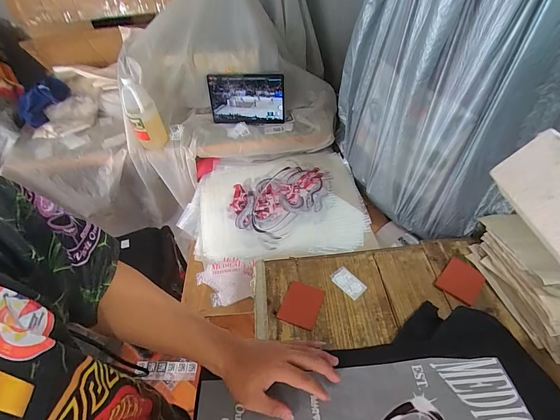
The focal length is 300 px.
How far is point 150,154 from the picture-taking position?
1.051 metres

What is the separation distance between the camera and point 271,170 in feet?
3.551

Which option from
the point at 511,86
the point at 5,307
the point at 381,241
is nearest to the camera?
the point at 5,307

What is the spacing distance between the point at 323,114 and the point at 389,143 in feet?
1.496

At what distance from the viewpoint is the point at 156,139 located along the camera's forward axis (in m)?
1.071

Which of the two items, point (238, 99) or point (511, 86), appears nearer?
point (511, 86)

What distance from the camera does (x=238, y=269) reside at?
82.2 cm

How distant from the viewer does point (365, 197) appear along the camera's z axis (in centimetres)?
97.7

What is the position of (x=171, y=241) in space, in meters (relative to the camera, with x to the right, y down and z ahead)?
(-0.429, 0.124, 1.190)

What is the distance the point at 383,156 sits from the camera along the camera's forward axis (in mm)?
800

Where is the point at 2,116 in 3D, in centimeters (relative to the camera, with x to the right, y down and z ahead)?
(-102.9, -34.5, 111.5)

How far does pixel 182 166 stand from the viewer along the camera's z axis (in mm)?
1082

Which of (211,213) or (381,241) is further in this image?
(211,213)

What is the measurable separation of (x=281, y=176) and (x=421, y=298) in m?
0.597

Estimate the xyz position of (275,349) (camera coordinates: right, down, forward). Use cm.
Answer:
(-0.6, 19.5, 42.1)

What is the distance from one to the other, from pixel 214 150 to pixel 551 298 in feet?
3.203

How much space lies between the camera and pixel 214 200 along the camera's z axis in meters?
1.015

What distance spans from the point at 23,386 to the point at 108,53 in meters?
1.193

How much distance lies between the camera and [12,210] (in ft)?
0.759

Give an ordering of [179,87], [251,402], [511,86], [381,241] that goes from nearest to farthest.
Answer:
[251,402] → [511,86] → [381,241] → [179,87]

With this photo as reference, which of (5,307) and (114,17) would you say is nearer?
(5,307)

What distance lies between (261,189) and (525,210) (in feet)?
2.882

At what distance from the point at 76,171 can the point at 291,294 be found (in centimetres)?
90.3
